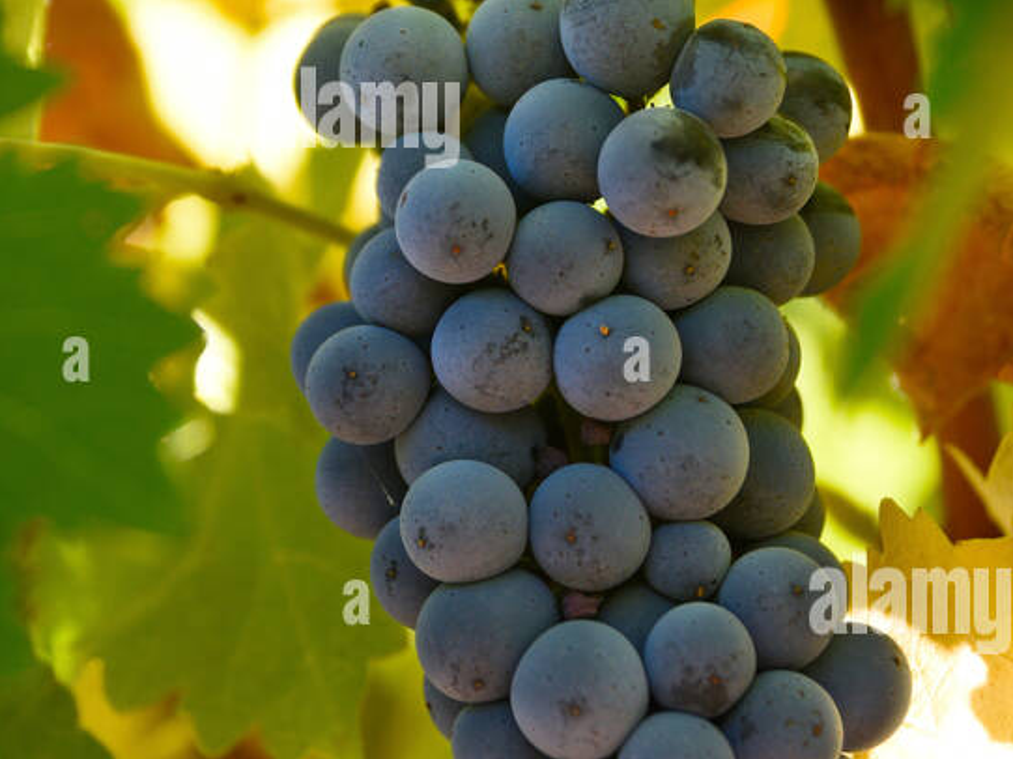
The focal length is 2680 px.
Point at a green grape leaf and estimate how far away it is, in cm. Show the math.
Position in the image: (240, 552)
Edges: (214, 754), (266, 225)
Apparent size = sqrt((266 - 214)^2 + (754 - 225)^2) = 532 px
Real size: about 8.2 cm
Distance from the camera = focal length * real size / apparent size = 2680 * 8.2 / 532 = 41.3 cm
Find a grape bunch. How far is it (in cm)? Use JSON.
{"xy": [602, 457], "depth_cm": 31.3}
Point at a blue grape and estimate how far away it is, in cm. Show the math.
Position in the image: (468, 438)
Edges: (399, 436), (542, 440)
Apparent size = sqrt((542 - 399)^2 + (440 - 436)^2) = 143 px
Real size: about 1.7 cm
Distance from the camera = focal length * real size / apparent size = 2680 * 1.7 / 143 = 31.9 cm
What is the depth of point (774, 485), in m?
0.312
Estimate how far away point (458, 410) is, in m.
0.310
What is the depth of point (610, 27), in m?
0.305
